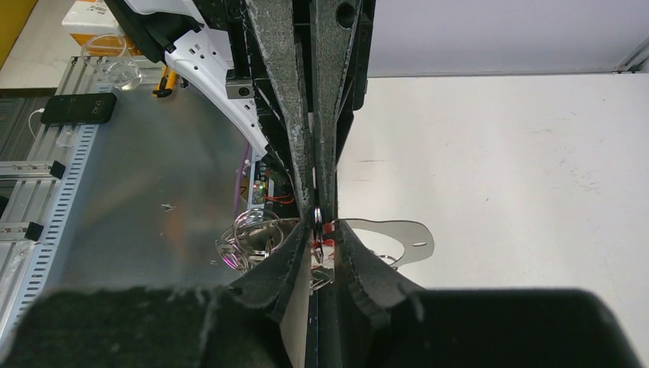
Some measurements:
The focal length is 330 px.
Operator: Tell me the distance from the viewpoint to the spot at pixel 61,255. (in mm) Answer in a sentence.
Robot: The distance between the lens and the spot at pixel 61,255 is 576 mm.
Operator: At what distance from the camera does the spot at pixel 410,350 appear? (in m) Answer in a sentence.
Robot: The spot at pixel 410,350 is at a depth of 0.036 m.
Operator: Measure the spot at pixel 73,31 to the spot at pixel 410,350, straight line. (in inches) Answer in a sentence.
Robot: In the real scene, the spot at pixel 73,31 and the spot at pixel 410,350 are separated by 54.9 in, point to point.
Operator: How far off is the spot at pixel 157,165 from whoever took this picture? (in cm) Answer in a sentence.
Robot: In camera coordinates, the spot at pixel 157,165 has a depth of 64.6 cm.
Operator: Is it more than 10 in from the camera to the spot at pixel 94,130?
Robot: yep
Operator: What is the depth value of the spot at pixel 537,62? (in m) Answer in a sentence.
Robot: From the lens, the spot at pixel 537,62 is about 0.760 m away.
